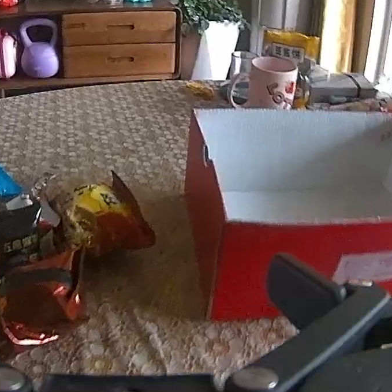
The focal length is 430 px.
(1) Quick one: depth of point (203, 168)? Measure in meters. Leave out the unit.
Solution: 0.409
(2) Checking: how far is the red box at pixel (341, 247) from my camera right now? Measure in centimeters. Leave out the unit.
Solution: 32.2
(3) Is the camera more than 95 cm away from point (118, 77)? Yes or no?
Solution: yes
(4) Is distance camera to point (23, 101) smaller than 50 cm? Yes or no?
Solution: no
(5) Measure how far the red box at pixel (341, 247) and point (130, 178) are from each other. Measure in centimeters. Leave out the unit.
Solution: 31.1
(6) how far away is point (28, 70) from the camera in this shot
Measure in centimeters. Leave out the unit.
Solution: 176.9
